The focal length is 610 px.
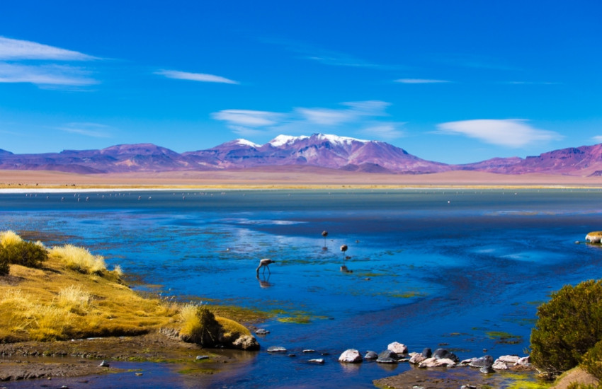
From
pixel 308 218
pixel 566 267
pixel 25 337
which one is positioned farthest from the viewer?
pixel 308 218

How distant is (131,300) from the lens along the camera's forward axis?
47.0 feet

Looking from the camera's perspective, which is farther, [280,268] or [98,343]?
[280,268]

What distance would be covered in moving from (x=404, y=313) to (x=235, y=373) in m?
5.72

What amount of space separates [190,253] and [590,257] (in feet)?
52.4

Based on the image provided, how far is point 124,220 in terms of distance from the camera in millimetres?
45094

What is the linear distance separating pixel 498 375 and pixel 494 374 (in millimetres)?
73

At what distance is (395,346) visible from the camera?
11.3 m

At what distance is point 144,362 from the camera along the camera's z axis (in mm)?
10477

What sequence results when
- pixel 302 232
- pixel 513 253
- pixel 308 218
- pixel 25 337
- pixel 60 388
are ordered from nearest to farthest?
pixel 60 388, pixel 25 337, pixel 513 253, pixel 302 232, pixel 308 218

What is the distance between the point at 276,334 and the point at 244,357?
172cm

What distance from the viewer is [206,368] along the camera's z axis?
1025 centimetres

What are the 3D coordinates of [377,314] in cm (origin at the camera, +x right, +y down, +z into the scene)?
(180, 284, 1444)

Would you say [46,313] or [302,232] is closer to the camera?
[46,313]

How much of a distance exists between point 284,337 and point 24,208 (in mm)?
53102

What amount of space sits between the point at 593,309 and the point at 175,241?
78.3 ft

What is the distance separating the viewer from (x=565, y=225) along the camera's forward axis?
128 ft

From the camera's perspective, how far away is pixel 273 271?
2095cm

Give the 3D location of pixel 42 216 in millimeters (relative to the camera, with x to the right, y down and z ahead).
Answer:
(-20596, 1723, 48719)

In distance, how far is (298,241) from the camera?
30.6 meters

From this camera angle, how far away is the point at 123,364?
10.3 m

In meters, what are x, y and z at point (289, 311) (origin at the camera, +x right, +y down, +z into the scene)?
(-0.28, 2.84, 14.80)

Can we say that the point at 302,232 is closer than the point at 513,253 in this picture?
No
